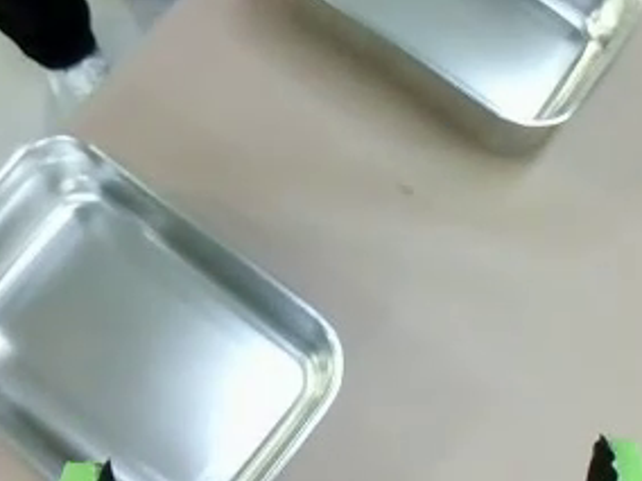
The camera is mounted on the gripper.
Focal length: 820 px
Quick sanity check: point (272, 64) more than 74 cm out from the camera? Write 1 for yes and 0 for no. 0
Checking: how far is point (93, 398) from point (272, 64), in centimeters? about 20 cm
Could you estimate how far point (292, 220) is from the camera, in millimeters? about 420 mm
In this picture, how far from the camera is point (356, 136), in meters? about 0.43 m
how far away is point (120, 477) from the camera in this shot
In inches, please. about 15 in
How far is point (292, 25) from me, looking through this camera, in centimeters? about 45 cm
